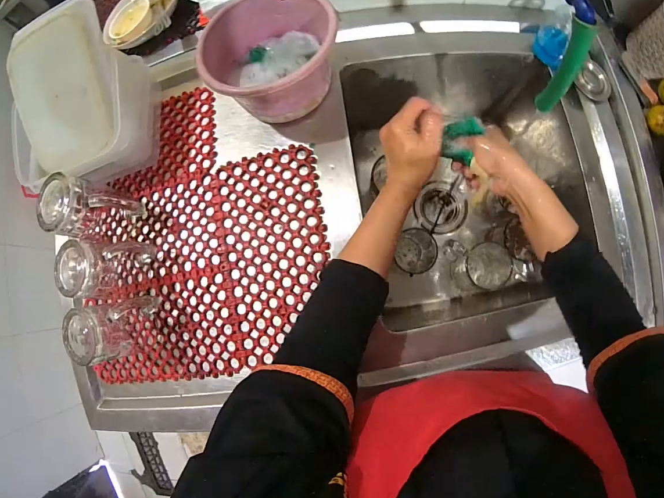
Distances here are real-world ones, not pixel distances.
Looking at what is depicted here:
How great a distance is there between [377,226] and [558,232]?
0.196 meters

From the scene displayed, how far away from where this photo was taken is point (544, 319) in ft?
1.422

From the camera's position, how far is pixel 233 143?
50.0cm

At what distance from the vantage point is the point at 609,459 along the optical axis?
14.3 centimetres

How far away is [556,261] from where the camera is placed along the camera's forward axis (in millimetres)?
325

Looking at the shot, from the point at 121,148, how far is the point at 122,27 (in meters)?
0.345

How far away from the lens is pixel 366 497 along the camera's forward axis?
0.589 ft

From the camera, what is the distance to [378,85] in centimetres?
59.8

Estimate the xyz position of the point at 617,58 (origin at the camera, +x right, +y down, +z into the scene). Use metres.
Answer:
(0.462, -0.340, 0.396)

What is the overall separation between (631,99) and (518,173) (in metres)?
0.335

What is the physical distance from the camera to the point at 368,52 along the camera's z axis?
0.489 meters

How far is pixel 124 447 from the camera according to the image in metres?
1.394

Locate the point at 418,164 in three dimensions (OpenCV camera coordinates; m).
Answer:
(0.094, -0.094, 0.379)

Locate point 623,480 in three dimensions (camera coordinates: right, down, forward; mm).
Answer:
(169, 141, 126)

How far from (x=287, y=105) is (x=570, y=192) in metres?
0.469

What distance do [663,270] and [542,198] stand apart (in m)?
0.302

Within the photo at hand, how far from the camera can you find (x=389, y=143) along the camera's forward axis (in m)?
0.392
